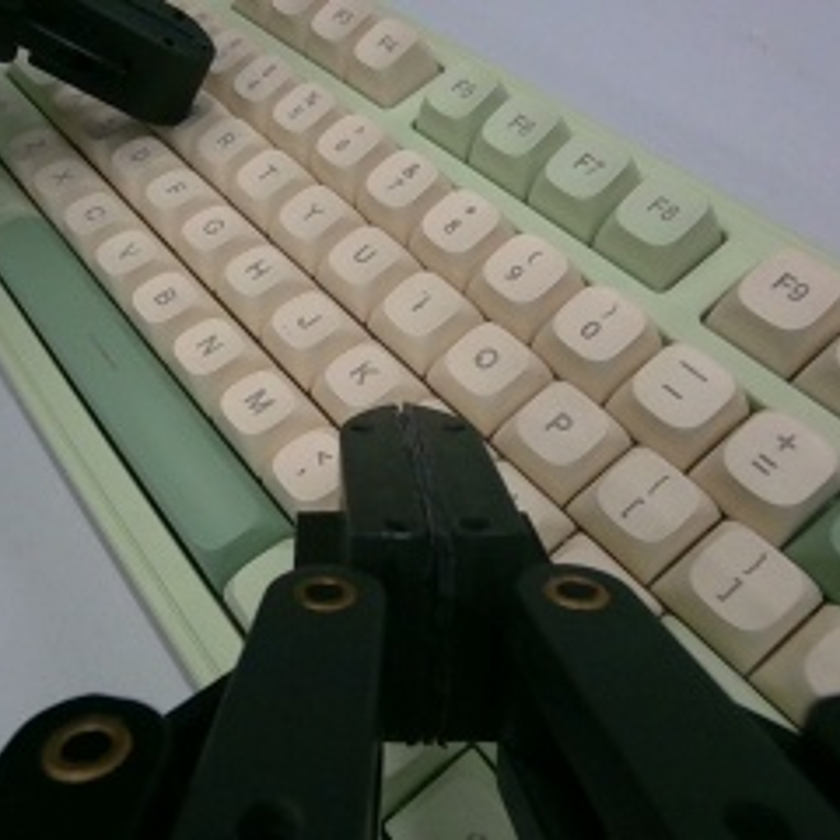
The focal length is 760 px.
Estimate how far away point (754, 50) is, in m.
0.224
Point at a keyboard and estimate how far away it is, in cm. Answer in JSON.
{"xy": [775, 421], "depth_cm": 12.3}
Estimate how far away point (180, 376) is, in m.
0.160
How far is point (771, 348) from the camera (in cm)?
13.3
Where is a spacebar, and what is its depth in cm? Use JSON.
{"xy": [218, 512], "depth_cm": 14.0}
